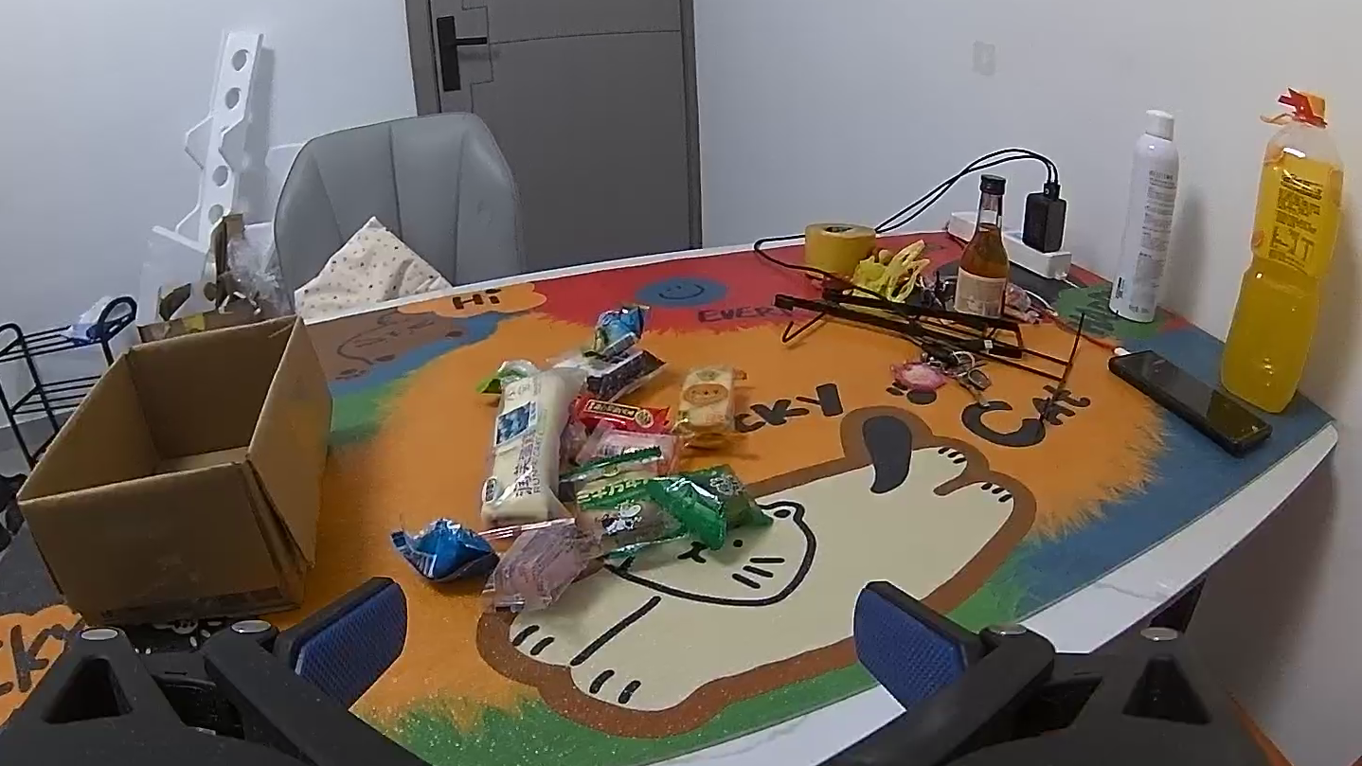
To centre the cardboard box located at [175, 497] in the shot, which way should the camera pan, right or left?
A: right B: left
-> B
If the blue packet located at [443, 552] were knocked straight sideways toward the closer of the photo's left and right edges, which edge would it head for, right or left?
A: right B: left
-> B
